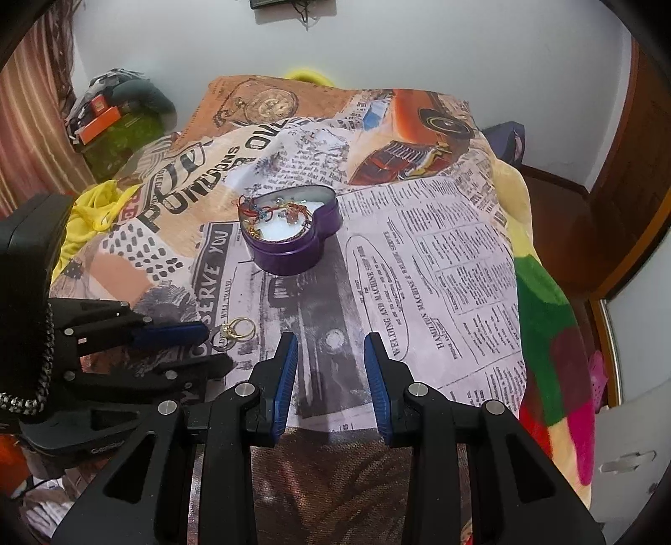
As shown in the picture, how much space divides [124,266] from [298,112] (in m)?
0.502

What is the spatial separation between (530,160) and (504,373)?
1818 millimetres

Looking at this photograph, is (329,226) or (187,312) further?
(329,226)

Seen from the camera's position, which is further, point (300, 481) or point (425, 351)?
point (425, 351)

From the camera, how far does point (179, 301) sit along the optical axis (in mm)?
190

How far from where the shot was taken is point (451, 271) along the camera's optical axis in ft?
0.667

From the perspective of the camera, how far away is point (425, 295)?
0.189 meters

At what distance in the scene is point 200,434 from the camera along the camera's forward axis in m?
0.063

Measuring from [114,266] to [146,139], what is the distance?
5.383 feet

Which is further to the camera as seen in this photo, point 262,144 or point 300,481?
point 262,144

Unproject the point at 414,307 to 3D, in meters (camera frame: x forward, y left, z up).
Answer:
(0.183, -0.064, -0.022)

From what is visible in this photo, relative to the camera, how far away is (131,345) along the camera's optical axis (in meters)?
0.135

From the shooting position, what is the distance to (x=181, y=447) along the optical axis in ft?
0.184

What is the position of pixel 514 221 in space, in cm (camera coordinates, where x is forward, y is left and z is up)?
(26.6, -24.2, 7.2)

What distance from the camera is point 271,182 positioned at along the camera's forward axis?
0.314 metres

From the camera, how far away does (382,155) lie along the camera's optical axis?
32.4 centimetres

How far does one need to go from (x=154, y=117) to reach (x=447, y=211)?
6.143ft

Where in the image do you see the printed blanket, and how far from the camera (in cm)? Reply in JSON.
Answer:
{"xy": [440, 251], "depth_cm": 22.0}

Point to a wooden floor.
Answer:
(558, 218)
